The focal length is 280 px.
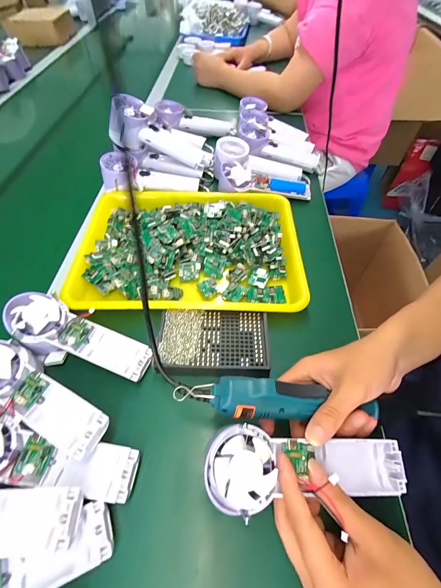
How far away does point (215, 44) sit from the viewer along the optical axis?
97.0 cm

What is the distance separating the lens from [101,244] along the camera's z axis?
0.44m

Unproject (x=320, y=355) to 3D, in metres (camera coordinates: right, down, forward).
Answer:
(0.102, 0.063, 0.286)

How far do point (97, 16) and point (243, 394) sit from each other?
5.701 ft

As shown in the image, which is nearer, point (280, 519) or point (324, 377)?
point (280, 519)

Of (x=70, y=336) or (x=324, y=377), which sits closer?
(x=324, y=377)

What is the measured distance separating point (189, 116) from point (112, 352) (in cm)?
56.1

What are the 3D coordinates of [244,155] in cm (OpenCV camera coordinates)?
(4.6, -26.3, 53.1)

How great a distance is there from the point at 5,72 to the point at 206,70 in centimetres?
54.3

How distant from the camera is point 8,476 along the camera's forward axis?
0.838 ft

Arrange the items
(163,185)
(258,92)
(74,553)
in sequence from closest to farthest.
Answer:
(74,553)
(163,185)
(258,92)

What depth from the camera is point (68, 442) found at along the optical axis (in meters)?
0.27

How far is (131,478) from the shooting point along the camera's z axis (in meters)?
0.26

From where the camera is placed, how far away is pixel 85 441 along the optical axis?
0.26 meters

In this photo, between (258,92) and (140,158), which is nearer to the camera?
(140,158)

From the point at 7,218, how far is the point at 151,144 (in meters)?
0.70

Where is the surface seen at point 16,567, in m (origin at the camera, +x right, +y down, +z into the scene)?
(-0.168, 0.225, 0.231)

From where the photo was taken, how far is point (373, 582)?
0.19m

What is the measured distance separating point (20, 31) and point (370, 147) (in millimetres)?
1321

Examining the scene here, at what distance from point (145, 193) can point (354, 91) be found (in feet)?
2.19

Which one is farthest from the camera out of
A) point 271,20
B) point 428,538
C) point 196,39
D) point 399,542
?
point 271,20

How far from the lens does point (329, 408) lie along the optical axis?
9.73 inches

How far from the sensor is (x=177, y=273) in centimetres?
42.0
